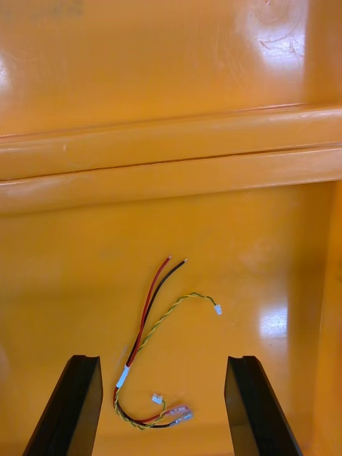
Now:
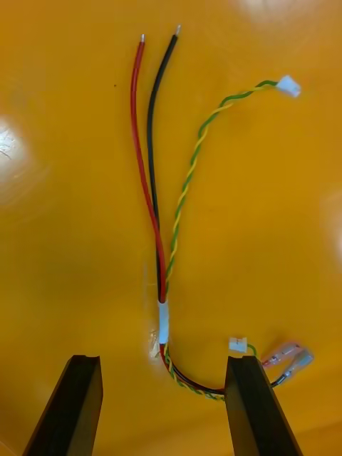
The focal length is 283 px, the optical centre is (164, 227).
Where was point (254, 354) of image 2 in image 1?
[164, 406]
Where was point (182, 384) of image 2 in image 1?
[117, 412]
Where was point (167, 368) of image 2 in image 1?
[114, 401]
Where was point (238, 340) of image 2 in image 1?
[158, 396]
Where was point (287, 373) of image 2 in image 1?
[176, 421]
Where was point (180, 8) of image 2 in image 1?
[190, 253]
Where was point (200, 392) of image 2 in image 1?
[126, 419]
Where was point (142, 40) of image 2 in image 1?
[169, 257]
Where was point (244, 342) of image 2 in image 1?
[160, 398]
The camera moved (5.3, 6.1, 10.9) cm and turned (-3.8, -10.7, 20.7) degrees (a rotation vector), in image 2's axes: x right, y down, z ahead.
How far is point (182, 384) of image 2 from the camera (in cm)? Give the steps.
Same point in image 1: (117, 412)
Lens distortion: small
Without the rotation = (117, 412) rotated by (3.8, 10.7, -20.7) degrees = (233, 383)
Shift in x = 233 - 182 = 51 px
Pixels from centre = 233 - 164 = 69 px
Depth = (focal length × move right - pixels from centre × move ahead) / shift = (283 × 5.3 - 69 × 10.9) / 51 = (1499.9 - 752.1) / 51 = 747.8 / 51 = 14.7 cm
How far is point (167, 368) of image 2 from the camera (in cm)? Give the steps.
Same point in image 1: (114, 401)
Lens distortion: small
Without the rotation = (114, 401) rotated by (3.8, 10.7, -20.7) degrees = (226, 374)
Shift in x = 226 - 167 = 59 px
Pixels from centre = 226 - 164 = 62 px
Depth = (focal length × move right - pixels from centre × move ahead) / shift = (283 × 5.3 - 62 × 10.9) / 59 = (1499.9 - 675.8) / 59 = 824.1 / 59 = 14.0 cm
